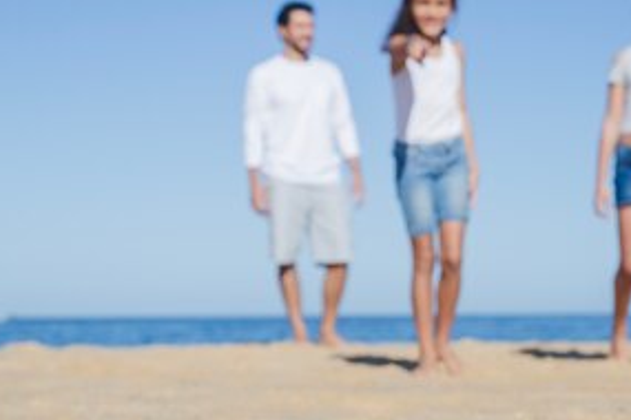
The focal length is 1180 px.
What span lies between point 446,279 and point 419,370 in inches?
16.9

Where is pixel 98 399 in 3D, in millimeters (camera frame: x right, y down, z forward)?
(-810, 711, 4485)

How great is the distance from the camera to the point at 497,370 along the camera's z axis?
5464mm

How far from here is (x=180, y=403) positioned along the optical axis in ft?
14.2

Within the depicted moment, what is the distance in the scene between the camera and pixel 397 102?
5.56m

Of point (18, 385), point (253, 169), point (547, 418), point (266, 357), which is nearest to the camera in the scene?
point (547, 418)

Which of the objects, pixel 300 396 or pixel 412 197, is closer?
pixel 300 396

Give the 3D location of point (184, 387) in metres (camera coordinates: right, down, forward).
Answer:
(-0.53, 0.73, 4.87)

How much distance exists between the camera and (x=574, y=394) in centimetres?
445

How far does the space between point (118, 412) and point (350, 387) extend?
1044 mm

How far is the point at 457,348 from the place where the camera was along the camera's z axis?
6.79 meters

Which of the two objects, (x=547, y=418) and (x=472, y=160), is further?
(x=472, y=160)

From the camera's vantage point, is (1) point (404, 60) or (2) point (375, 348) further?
(2) point (375, 348)

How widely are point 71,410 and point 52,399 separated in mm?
337

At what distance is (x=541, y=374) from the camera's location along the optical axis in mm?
5274

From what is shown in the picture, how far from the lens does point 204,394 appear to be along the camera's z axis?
4.60 metres

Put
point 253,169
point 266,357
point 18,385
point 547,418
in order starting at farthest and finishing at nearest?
1. point 253,169
2. point 266,357
3. point 18,385
4. point 547,418

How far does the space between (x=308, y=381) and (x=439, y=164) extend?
117 centimetres

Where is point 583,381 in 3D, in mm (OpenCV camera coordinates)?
(1149, 736, 4978)

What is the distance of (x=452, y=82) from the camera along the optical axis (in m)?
5.46

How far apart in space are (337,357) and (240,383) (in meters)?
1.21

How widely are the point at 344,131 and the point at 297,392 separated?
306 cm

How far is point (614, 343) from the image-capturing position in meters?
5.94
